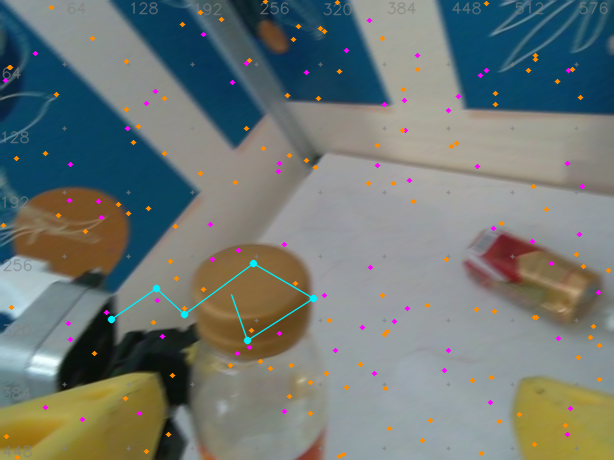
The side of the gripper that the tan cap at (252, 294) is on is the left.
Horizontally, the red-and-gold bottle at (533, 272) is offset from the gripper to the right.
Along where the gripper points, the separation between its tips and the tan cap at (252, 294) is 41 mm.
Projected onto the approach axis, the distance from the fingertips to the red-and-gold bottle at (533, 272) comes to 327 mm.
